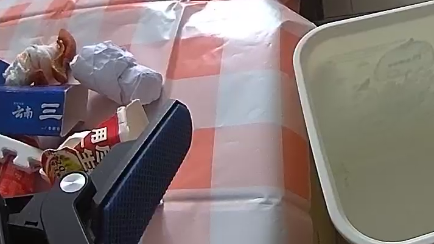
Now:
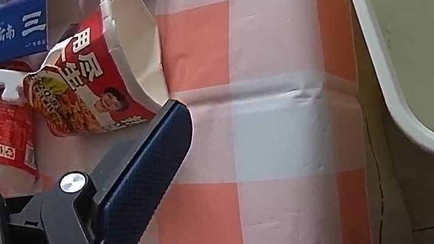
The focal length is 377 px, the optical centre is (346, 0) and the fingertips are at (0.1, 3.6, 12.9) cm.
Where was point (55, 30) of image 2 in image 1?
[67, 122]
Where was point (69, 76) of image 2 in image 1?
[84, 160]
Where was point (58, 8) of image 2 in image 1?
[71, 106]
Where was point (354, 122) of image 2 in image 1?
[305, 229]
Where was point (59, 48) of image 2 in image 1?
[78, 137]
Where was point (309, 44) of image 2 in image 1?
[274, 167]
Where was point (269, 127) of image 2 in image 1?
[238, 223]
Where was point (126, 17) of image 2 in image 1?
[136, 127]
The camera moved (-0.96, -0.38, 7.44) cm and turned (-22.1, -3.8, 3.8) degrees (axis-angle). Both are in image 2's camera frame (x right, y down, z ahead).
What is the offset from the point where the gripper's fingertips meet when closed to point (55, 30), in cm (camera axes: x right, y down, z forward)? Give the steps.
In image 1: (67, 122)
Lens distortion: noticeable, but triangulation still works here
With the camera's turn undone = (67, 122) rotated by (22.1, 3.8, -3.8) degrees = (120, -14)
Parallax in x = 120 − 55 = 65 px
Pixels from centre = 120 − 346 = -226 px
Depth = (focal length × move right − pixels from centre × move ahead) ÷ parallax = (377 × (-0.96) − (-226) × 7.44) ÷ 65 = (-361.92 − (-1681.44)) ÷ 65 = 1319.52 ÷ 65 = 20.3 cm
Right of the camera ≈ -20.3 cm
Down from the camera ≈ 2.1 cm
Offset = (right, down, depth) − fingertips = (-20.3, 2.1, 20.3) − (0.1, 3.6, 12.9) = (-20.4, -1.5, 7.4) cm
Would closing now pinch that exact spot? no
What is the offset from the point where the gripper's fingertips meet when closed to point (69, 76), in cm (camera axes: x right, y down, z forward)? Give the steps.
In image 1: (84, 160)
Lens distortion: too large to triangulate
Estimated depth ≈ 16.4 cm
Right of the camera ≈ -15.4 cm
Down from the camera ≈ 4.3 cm
Offset = (right, down, depth) − fingertips = (-15.4, 4.3, 16.4) − (0.1, 3.6, 12.9) = (-15.5, 0.7, 3.5) cm
Would closing now pinch that exact spot? no
